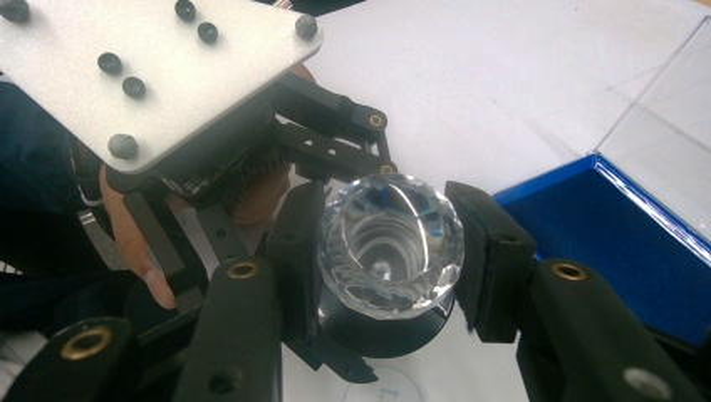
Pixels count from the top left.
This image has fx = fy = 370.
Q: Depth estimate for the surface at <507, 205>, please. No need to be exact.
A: 22 cm.
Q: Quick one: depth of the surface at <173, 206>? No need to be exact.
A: 14 cm.
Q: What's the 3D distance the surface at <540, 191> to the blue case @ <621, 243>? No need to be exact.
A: 5 cm.
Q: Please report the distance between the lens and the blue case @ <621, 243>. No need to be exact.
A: 19 cm.
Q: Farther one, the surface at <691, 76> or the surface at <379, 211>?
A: The surface at <691, 76>.
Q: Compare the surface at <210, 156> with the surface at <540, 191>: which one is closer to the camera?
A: The surface at <210, 156>.
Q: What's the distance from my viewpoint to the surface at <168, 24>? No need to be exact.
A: 8 cm.
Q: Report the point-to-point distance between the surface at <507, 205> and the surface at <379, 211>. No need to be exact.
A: 16 cm.
